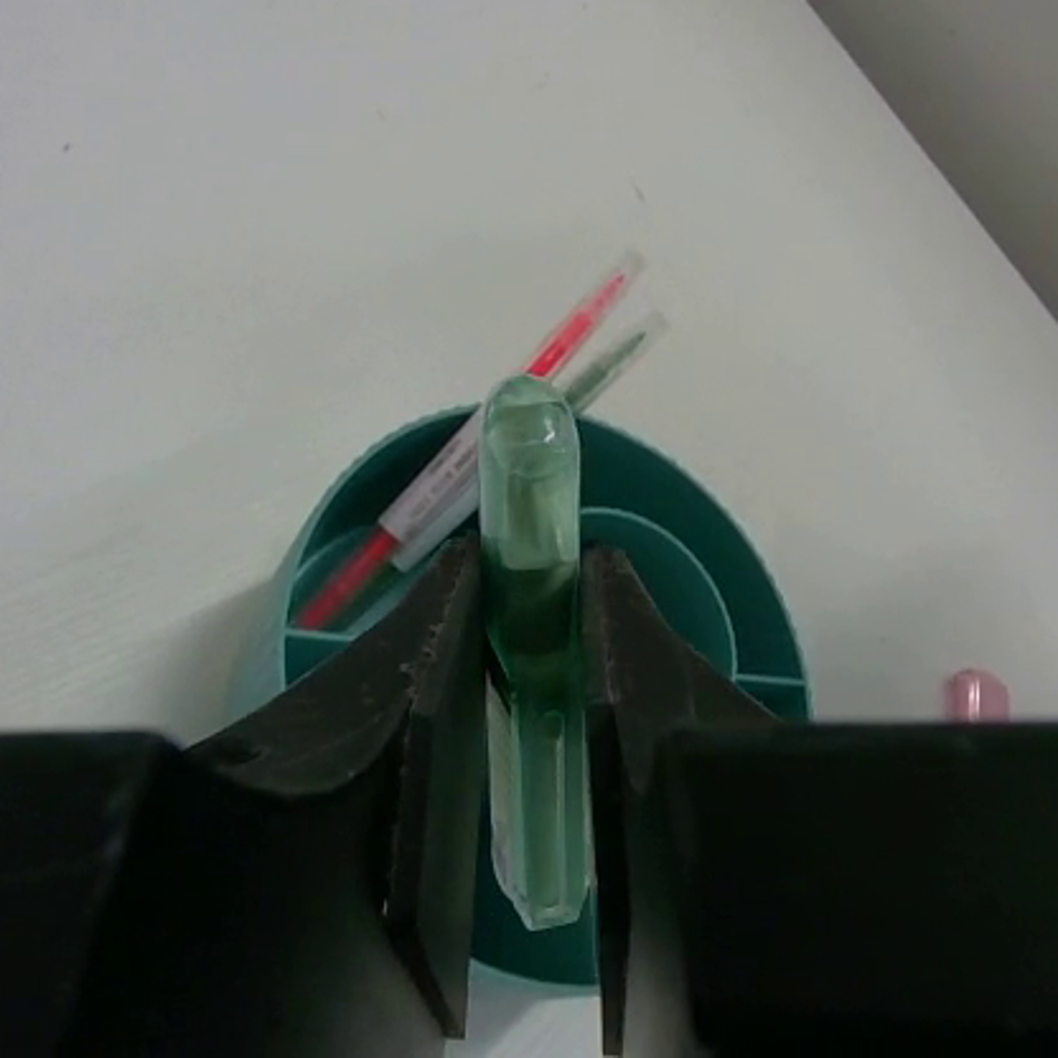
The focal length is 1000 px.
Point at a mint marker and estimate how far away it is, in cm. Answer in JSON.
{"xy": [532, 474], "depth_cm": 13.3}
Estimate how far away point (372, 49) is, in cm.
46.0
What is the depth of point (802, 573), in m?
0.430
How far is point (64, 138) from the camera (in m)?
0.360
